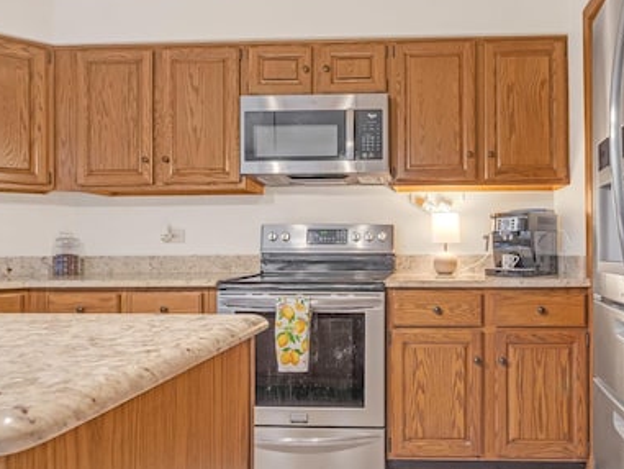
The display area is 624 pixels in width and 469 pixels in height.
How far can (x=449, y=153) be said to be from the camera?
9.07ft

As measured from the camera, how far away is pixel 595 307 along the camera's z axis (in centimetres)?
153

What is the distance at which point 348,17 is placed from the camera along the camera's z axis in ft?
9.59

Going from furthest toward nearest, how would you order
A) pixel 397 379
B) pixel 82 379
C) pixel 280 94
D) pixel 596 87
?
pixel 280 94
pixel 397 379
pixel 596 87
pixel 82 379

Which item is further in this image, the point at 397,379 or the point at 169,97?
the point at 169,97

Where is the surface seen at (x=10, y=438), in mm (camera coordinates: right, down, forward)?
(-246, 169, 506)

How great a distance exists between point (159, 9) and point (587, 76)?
2272mm

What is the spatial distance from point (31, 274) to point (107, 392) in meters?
3.14

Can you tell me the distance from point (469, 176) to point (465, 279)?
0.57 m

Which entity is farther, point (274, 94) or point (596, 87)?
point (274, 94)

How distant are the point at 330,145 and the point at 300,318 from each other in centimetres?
90

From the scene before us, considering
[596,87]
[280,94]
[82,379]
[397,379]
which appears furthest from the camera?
[280,94]

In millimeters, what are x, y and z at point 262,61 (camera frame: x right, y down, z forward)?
(-250, -927, 3008)

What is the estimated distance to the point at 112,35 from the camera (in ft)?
10.4

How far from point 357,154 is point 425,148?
0.35 m

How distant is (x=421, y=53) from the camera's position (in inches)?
111

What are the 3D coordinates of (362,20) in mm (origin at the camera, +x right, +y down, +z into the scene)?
(277, -1140, 2907)

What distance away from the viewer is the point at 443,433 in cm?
245

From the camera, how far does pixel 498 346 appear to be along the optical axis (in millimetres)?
2418

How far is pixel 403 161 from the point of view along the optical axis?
2.81 m

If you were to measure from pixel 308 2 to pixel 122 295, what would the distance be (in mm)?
1785

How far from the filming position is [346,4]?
293 centimetres
